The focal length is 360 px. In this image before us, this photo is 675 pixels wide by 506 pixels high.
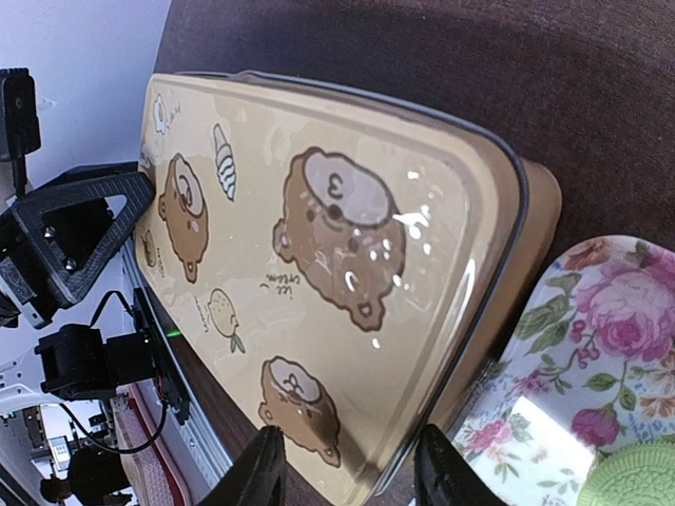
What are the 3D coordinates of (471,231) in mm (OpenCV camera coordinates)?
(23, -3, 61)

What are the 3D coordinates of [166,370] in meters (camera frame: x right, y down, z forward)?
(-0.210, 0.142, 0.373)

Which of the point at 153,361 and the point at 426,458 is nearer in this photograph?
the point at 426,458

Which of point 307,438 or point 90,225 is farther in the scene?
point 90,225

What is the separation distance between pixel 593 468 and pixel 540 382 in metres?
0.036

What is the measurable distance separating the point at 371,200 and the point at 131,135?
480 mm

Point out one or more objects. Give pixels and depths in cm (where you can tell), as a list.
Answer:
- tin [317, 242]: 8.7 cm
- green cookie [633, 478]

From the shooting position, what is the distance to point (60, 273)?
151mm

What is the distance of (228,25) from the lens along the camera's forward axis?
0.215 m

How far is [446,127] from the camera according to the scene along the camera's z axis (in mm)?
66

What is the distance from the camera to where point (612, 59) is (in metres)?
0.071

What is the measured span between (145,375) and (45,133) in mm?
347

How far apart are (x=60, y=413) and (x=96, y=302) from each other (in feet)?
10.965

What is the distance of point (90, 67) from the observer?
33.5 cm

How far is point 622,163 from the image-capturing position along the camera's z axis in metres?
0.075

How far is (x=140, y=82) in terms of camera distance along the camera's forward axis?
0.387m

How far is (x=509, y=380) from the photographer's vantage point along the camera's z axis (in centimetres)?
9.3

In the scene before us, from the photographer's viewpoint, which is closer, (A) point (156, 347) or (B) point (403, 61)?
(B) point (403, 61)
